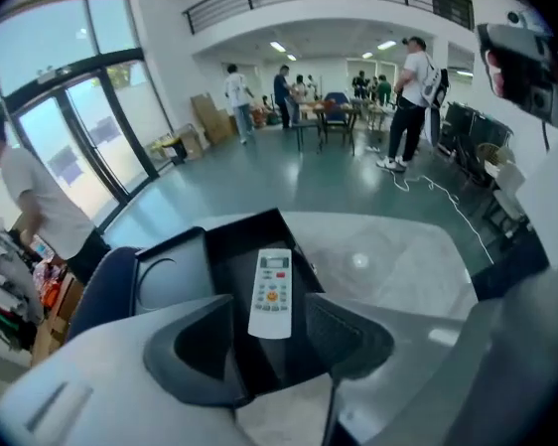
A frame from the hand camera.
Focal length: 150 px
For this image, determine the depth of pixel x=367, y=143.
Depth: 7.1 ft.

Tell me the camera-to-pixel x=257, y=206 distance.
Close to 4.7 ft.

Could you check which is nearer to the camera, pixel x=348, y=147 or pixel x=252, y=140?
I'd say pixel x=348, y=147.

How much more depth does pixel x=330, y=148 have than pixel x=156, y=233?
Just about 2.4 ft.

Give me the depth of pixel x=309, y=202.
Depth: 4.4 ft.

